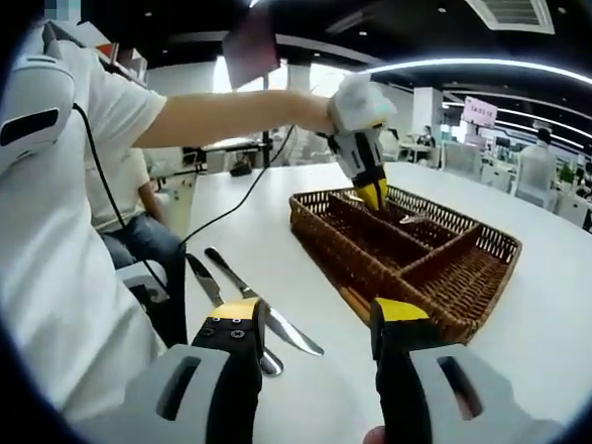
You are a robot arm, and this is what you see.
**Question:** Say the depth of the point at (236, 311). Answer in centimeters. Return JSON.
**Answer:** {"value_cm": 9.1}

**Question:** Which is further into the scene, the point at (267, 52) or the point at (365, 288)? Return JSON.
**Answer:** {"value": "point at (267, 52)"}

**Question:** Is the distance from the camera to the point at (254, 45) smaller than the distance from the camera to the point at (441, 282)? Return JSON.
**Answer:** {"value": false}

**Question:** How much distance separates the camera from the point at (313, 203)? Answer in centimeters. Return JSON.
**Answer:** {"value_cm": 40.8}

